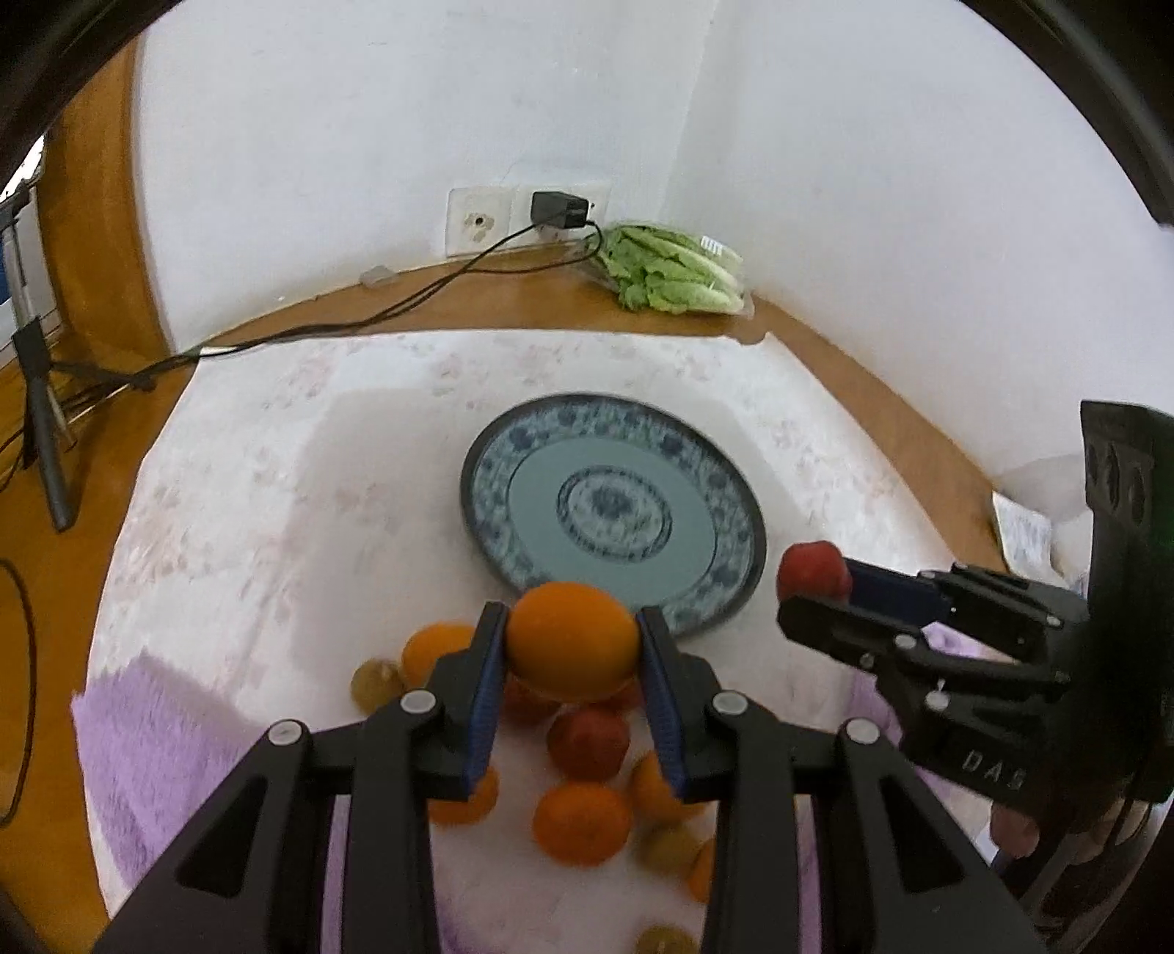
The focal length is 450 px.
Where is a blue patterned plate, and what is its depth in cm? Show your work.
Location: (605, 492)
Endpoints: (464, 465), (766, 549)
Size in pixels = √((766 - 464)² + (549 - 465)²) = 313 px
True size ≈ 17.6 cm
Depth = focal length · true size / size in pixels = 450 · 17.6 / 313 = 25.3 cm
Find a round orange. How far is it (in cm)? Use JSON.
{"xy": [434, 641], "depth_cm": 16.2}
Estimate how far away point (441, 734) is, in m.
0.072
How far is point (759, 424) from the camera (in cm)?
35.2
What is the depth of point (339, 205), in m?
0.335
